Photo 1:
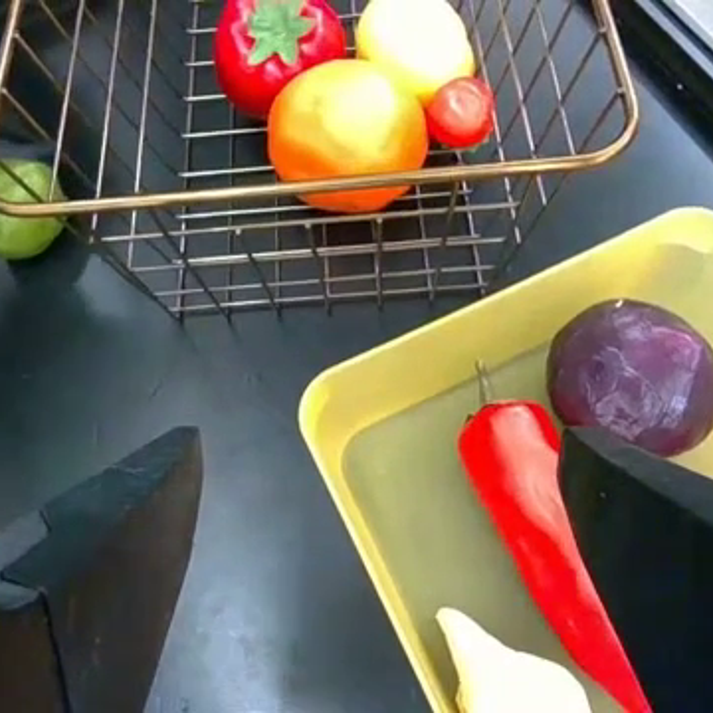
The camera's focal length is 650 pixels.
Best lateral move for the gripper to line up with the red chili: right.
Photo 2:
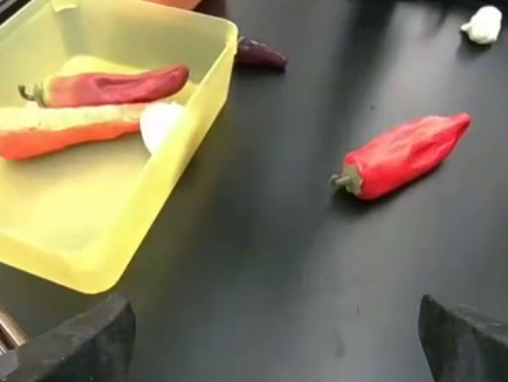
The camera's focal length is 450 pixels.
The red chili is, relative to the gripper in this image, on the left.
